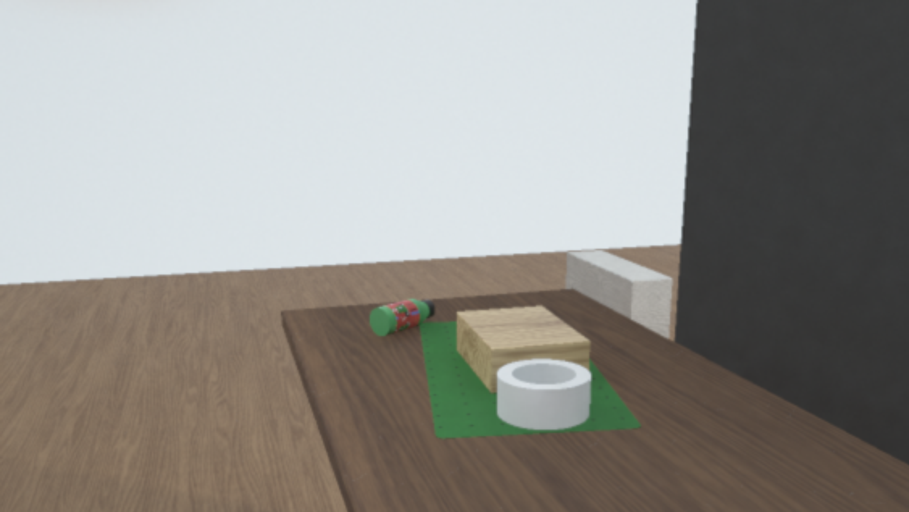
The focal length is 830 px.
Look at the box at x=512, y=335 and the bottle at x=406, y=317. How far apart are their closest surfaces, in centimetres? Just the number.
12.0
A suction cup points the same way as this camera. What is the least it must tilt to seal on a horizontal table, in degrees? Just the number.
79
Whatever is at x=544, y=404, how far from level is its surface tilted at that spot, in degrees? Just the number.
90
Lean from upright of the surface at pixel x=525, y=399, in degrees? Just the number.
0
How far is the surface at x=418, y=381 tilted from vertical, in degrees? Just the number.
89
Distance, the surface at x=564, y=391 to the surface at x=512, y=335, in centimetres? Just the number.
18.4
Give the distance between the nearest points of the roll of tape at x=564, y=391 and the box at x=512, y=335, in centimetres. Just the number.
2.3
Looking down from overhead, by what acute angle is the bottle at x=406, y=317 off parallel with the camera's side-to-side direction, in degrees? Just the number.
48
